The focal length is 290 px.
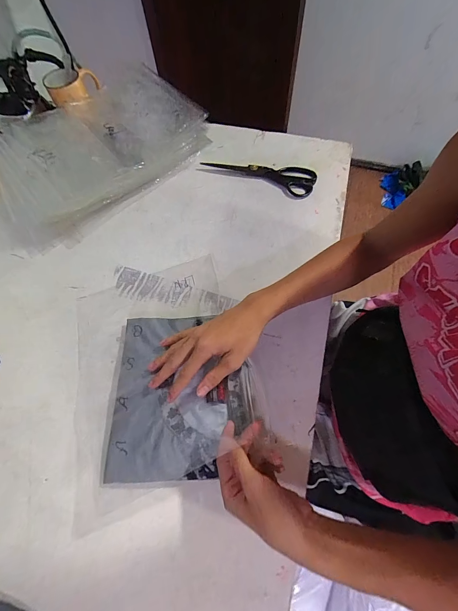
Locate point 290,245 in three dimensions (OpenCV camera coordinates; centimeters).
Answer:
(11.6, -11.5, 54.9)

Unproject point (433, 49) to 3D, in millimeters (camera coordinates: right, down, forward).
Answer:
(853, -1072, 1179)

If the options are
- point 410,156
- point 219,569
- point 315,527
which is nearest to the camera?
point 315,527

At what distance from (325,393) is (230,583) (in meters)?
0.272

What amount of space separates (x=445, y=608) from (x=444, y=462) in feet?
0.425

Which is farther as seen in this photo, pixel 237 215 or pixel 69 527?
pixel 237 215

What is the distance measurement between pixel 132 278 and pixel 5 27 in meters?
0.781

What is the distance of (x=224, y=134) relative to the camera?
64.9 centimetres

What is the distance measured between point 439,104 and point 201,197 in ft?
4.791

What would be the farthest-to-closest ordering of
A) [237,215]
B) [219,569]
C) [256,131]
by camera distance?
[256,131]
[237,215]
[219,569]

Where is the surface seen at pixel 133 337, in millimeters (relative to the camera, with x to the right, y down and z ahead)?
(-152, 50, 468)

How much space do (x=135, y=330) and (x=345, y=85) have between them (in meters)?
1.410

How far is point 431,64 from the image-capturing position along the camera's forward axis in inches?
48.12

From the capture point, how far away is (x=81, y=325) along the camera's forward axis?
50.3 centimetres

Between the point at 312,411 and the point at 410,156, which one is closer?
the point at 312,411

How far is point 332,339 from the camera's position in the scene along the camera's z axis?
1.678 ft

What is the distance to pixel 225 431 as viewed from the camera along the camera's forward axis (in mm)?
359

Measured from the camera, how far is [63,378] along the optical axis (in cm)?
46.5

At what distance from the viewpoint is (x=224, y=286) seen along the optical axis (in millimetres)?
518

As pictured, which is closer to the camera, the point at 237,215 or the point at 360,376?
the point at 360,376

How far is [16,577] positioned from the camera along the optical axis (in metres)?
0.366

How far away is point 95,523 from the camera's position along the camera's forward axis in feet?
1.268

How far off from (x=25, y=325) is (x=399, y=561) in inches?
23.62
